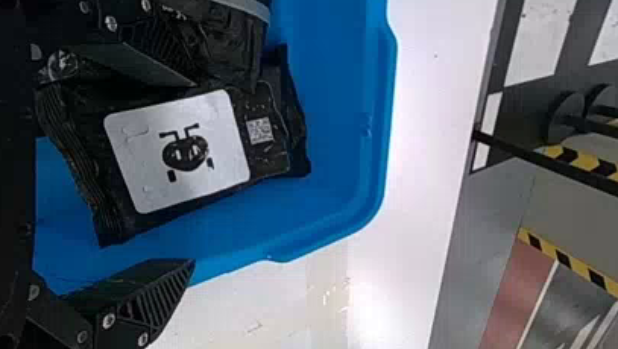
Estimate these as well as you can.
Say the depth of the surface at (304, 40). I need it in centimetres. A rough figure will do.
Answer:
Maybe 20 cm.
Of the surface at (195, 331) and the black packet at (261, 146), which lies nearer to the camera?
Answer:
It looks like the black packet at (261, 146) is nearer.
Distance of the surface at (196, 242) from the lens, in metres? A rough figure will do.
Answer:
0.19 m.
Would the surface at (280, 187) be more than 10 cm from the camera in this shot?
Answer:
yes
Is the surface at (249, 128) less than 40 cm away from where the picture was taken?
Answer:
yes
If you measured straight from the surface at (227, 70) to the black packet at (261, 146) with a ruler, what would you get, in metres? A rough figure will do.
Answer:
approx 0.05 m
